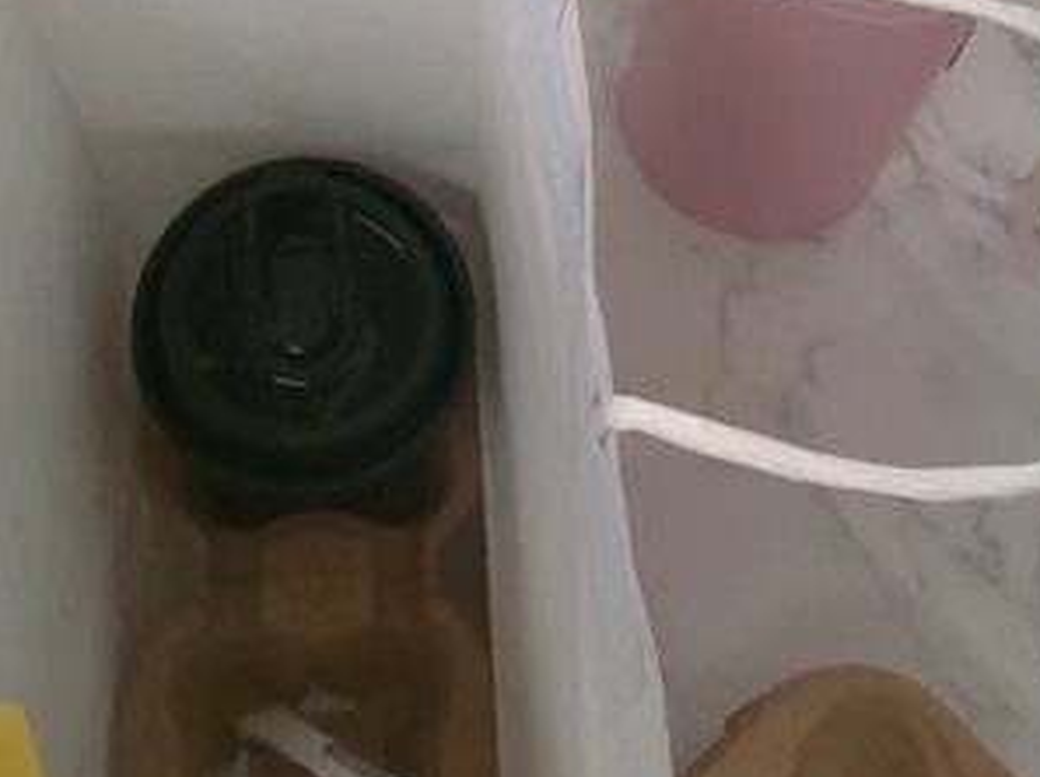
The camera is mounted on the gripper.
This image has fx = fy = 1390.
Cropping away the half of the image without the takeout coffee, which half would be kept, left or right?
a. left
b. right
a

Ignoring the half of the frame that the takeout coffee is in, which half remains to look at, left or right?
a. right
b. left
a

